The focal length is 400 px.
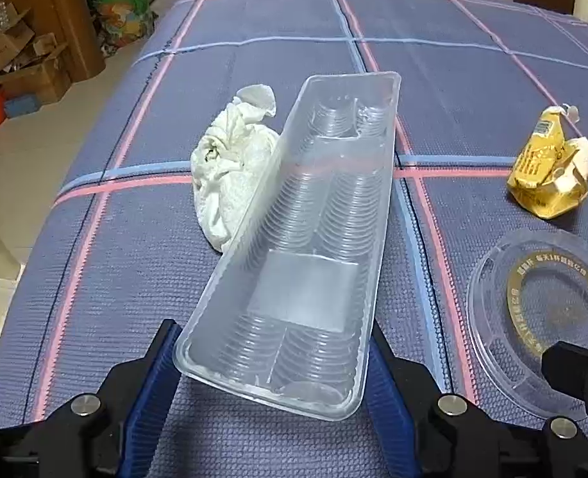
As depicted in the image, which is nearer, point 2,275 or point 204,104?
point 204,104

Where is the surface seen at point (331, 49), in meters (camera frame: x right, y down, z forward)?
(0.032, -0.152, 0.292)

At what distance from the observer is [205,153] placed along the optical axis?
0.568 ft

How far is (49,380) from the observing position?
0.13 m

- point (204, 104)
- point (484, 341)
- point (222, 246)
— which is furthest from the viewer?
point (204, 104)

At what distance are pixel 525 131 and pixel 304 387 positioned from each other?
0.22m

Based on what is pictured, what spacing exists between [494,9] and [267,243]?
464 mm

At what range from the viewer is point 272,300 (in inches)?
5.60

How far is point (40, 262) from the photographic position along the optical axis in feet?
0.55

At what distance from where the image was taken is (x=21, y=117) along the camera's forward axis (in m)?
1.71

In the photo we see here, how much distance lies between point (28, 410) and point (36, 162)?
1721mm

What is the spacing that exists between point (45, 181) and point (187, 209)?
152.8 centimetres

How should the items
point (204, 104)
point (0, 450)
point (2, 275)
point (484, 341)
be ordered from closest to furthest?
point (0, 450)
point (484, 341)
point (204, 104)
point (2, 275)

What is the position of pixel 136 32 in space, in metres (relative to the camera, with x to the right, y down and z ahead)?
(-0.993, -1.329, 2.146)

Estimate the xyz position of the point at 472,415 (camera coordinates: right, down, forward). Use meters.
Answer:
(0.039, 0.038, 0.074)

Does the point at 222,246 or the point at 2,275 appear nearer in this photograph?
the point at 222,246

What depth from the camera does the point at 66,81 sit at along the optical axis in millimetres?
1823

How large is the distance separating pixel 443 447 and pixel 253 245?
10.2 cm

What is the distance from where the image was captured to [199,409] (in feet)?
0.41

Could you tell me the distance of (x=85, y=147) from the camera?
226mm

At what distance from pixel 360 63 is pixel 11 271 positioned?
0.58 metres

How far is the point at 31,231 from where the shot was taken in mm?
1197
